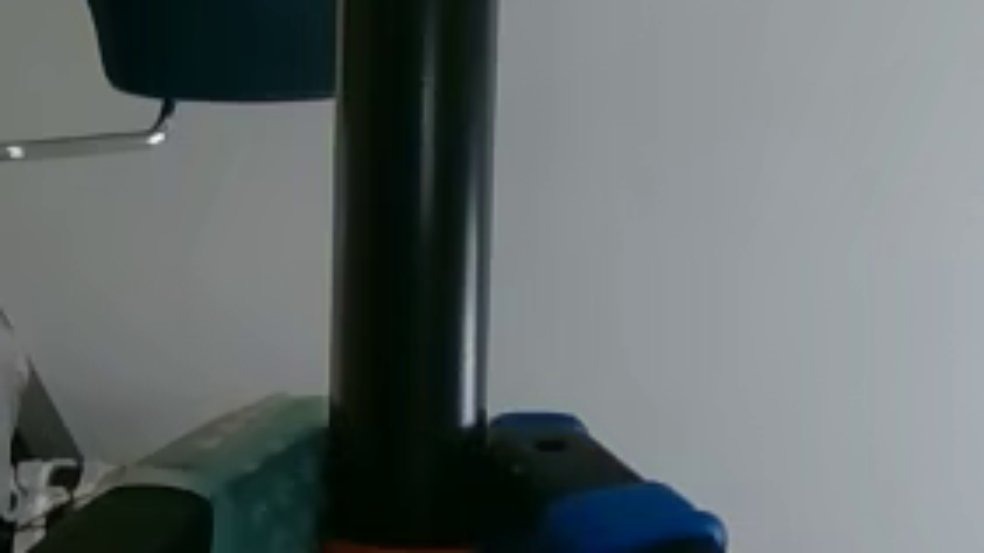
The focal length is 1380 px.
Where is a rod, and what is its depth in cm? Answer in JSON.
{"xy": [418, 113], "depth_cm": 11.0}
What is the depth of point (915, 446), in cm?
154.5
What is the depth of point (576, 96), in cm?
126.1
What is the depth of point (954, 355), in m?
1.426
